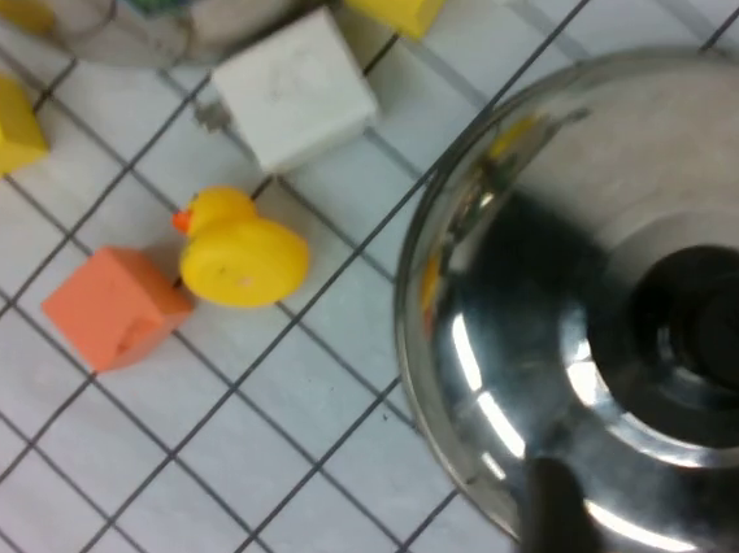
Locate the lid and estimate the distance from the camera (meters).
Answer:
[573, 235], 0.279 meters

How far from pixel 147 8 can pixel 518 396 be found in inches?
7.12

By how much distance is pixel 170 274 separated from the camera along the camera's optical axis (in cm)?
33.5

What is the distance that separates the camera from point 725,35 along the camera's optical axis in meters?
0.323

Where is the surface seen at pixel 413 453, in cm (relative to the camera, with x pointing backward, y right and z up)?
(-32.1, 1.8, -7.3)

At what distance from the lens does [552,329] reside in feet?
0.907

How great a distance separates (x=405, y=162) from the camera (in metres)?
0.329

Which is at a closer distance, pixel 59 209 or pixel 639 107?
pixel 639 107

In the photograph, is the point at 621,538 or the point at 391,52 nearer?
the point at 621,538

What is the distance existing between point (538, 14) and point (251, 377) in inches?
7.50

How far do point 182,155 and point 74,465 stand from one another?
14.0cm

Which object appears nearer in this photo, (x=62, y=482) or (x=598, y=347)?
(x=598, y=347)

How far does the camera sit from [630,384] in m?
0.268

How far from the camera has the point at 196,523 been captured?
32.8 cm

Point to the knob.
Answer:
(716, 327)

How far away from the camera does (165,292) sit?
0.318 meters

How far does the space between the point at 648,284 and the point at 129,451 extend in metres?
0.218

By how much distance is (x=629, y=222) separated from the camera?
0.275 metres

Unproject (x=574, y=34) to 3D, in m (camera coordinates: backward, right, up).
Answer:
(-0.327, 0.083, 0.098)
